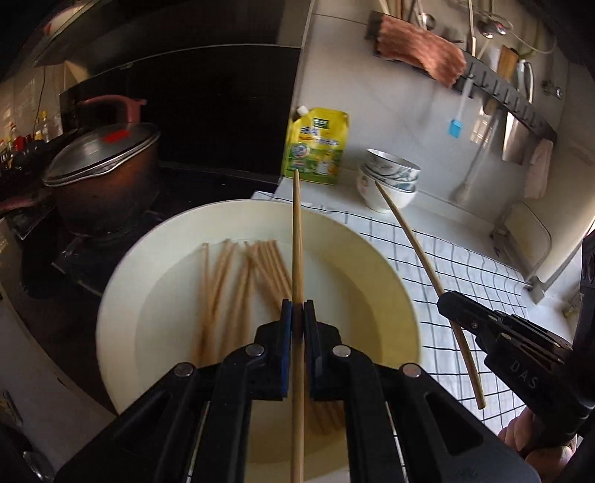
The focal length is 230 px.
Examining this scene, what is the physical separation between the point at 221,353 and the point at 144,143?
24.9 cm

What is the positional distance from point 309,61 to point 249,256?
0.429m

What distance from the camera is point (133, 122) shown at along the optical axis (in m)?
0.229

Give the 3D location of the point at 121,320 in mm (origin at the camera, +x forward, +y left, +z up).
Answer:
(157, 162, -66)

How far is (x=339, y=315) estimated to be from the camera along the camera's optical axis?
0.788 ft

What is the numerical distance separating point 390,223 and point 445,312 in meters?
0.290

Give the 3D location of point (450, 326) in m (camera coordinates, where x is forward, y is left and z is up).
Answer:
(0.273, -0.231, -0.117)

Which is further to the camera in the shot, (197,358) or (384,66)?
(384,66)

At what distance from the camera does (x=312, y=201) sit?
0.450 m

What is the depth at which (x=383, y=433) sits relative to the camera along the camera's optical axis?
0.132 ft

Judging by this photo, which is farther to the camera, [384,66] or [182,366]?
[384,66]

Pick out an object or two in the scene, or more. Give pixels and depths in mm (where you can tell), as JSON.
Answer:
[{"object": "lidded pot", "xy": [104, 167]}, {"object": "blue-headed brush", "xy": [456, 126], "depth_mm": 336}, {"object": "yellow pouch", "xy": [316, 149], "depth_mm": 470}, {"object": "checked cloth", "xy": [465, 268], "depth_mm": 375}, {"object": "wide cream bowl", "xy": [387, 282], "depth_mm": 230}, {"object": "reddish rag", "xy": [420, 52]}]

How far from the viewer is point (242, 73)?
32.8 cm

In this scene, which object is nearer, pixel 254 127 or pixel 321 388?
pixel 321 388

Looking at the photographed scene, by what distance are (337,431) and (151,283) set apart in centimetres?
24.0

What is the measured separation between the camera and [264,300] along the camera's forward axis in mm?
237

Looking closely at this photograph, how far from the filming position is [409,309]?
19.4cm

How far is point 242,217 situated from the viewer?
0.909ft
